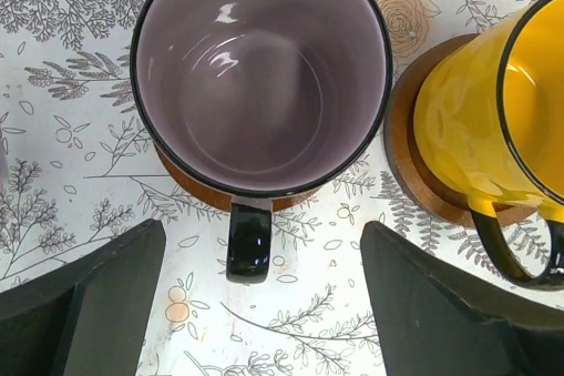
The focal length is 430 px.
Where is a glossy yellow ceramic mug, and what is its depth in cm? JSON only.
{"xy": [519, 113], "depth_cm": 23.9}
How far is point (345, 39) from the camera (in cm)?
17.0
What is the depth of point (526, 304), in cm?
7.9
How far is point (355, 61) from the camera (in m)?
0.169
